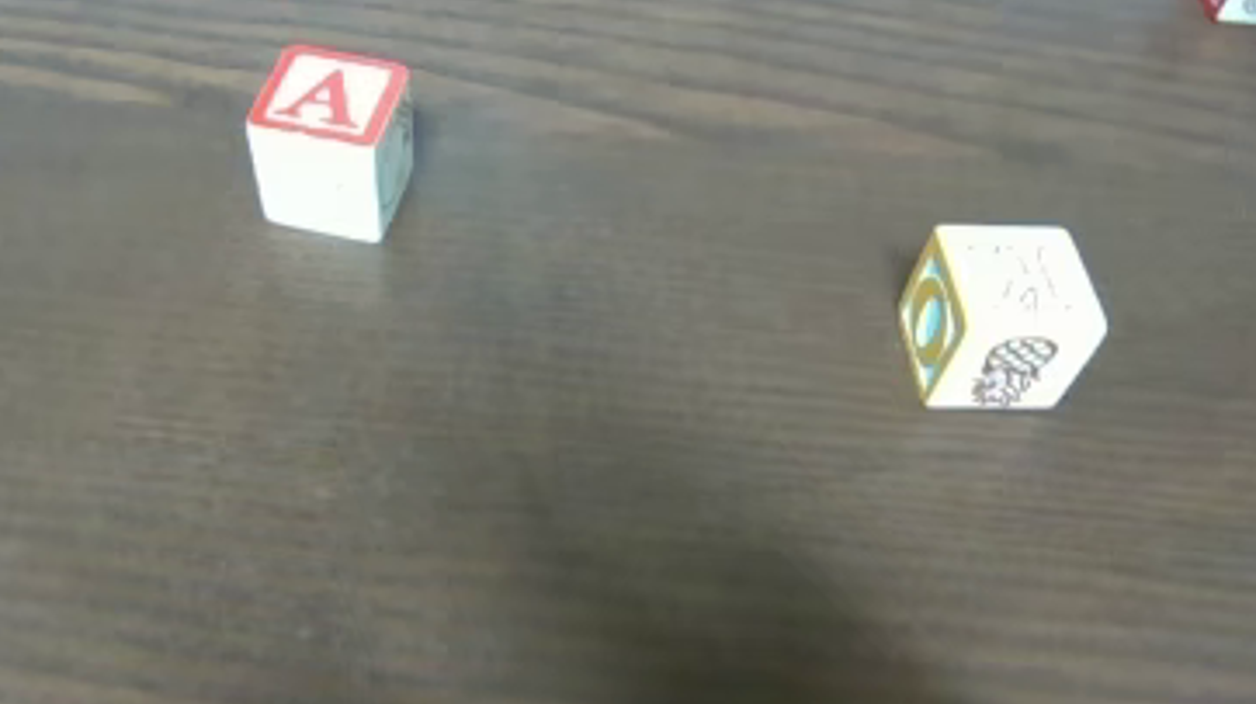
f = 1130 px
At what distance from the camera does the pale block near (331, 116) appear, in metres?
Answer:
Approximately 0.251 m.
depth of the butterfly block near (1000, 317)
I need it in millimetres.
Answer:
Roughly 230 mm.
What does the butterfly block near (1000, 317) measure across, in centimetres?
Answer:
4.3 cm, roughly.
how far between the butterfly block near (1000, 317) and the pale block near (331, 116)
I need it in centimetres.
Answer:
I get 15.0 cm.
